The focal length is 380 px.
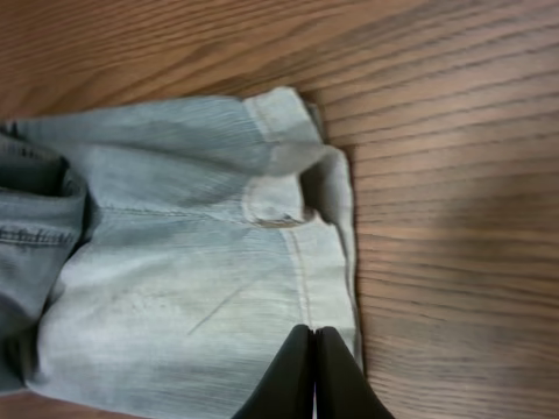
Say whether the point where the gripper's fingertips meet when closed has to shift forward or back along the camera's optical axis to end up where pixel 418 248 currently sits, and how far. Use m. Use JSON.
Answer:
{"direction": "forward", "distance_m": 0.109}

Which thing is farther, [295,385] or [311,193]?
[311,193]

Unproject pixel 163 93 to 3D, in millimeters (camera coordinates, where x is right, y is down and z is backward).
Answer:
(-80, -81, -272)

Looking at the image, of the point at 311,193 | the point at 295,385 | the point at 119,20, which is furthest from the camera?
the point at 119,20

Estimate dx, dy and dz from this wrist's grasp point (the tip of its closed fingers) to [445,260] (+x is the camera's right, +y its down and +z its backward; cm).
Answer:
(8.2, -0.7, -10.3)

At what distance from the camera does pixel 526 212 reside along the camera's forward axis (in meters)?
0.175

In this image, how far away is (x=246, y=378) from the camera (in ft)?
0.849

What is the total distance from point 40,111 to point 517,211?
370 millimetres

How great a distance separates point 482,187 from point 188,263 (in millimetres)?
191

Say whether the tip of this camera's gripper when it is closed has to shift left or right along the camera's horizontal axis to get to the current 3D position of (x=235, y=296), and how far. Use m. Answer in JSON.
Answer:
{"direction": "left", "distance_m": 0.037}

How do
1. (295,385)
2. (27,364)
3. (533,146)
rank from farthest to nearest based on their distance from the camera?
1. (27,364)
2. (533,146)
3. (295,385)

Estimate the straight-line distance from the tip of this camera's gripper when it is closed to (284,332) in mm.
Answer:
156

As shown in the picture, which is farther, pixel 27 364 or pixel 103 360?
pixel 27 364

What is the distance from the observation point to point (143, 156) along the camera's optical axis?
0.265m

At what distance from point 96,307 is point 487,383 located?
0.276 meters

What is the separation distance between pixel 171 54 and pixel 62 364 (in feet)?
0.858

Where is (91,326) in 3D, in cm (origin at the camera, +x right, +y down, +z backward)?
(-14.5, 9.1, -30.6)

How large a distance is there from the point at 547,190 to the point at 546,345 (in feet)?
0.260

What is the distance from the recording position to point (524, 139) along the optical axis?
0.171 m

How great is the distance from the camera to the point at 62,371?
0.324m

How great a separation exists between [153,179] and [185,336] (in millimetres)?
113

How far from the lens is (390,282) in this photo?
0.214 m

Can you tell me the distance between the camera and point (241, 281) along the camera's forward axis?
0.251 metres

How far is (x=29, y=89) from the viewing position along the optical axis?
341 mm

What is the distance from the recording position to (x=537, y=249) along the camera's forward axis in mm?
175

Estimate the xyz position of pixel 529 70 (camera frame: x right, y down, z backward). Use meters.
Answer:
(0.117, -0.065, -0.166)

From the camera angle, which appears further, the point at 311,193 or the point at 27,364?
the point at 27,364
